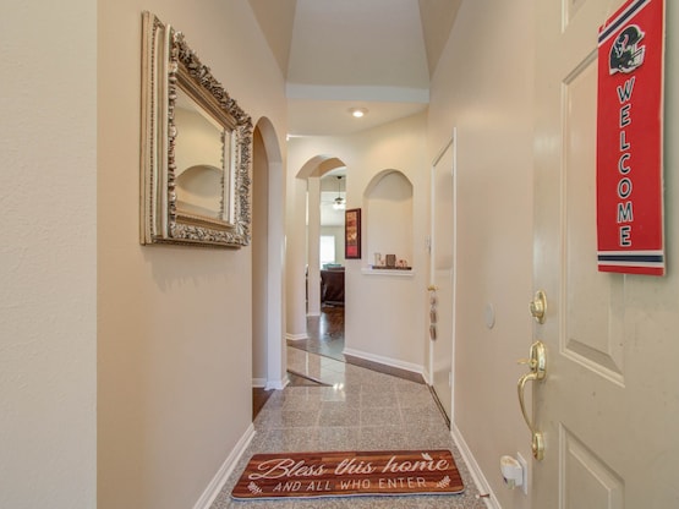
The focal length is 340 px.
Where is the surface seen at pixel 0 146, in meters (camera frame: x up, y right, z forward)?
(0.18, -0.57, 0.55)

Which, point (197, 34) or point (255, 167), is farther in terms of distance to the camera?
point (255, 167)

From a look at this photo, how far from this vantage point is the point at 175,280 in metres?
1.32

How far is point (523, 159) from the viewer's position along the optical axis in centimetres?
134

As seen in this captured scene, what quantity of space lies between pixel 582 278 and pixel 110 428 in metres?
1.27

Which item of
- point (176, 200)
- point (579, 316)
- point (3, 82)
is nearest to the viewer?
point (3, 82)

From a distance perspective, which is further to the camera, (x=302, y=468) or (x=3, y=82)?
(x=302, y=468)

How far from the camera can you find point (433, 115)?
9.80 ft

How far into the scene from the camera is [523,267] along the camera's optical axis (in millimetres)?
1331

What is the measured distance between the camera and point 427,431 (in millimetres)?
2363

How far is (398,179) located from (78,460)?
3.83 metres

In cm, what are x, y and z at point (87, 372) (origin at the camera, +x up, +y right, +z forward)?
(-25, -53, 70)

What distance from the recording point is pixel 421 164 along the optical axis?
11.4 ft

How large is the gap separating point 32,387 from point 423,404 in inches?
106

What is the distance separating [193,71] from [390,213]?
9.99 feet

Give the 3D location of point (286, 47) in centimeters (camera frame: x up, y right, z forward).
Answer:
(175, -45, 285)

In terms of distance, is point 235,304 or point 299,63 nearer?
point 235,304

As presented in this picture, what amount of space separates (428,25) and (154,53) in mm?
2344

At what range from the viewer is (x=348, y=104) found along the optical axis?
3.20 m

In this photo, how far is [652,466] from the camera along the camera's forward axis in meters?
0.51

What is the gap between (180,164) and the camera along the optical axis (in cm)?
129

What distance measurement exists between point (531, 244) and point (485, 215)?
51 centimetres

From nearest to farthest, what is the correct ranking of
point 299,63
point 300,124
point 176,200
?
1. point 176,200
2. point 299,63
3. point 300,124
